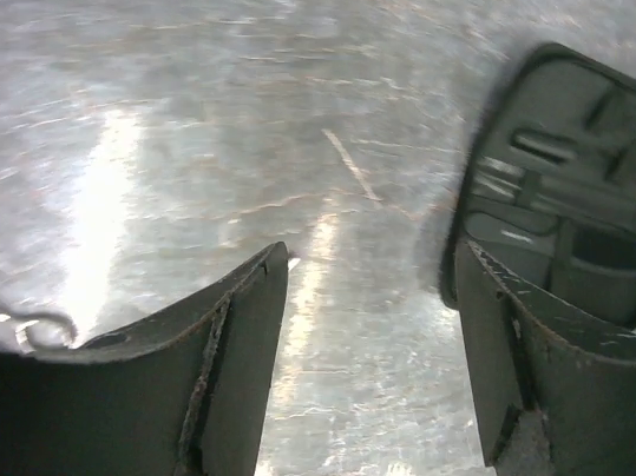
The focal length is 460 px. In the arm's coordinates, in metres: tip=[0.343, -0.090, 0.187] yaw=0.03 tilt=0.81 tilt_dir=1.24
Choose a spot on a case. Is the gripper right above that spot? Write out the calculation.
Case: at (585, 153)
Going straight down, the gripper lands at: (284, 191)
Error right in the image: about 0.236 m
Error up in the image: about 0.021 m
Image right, in the arm's axes = (cos(yaw), sin(yaw)) = (cos(0.03), sin(0.03)) = (1.000, 0.030)
Image up, in the arm's axes = (-sin(yaw), cos(yaw)) = (-0.030, 1.000)
Move = error right * image right + error up * image up = 0.236 * (1.000, 0.030) + 0.021 * (-0.030, 1.000) = (0.235, 0.028) m
New position = tip + move = (0.343, -0.090) + (0.235, 0.028) = (0.578, -0.062) m
Distance to move = sqrt(0.235^2 + 0.028^2) = 0.237 m
Lined up (within 0.02 m)? 0.237 >= 0.02, so no
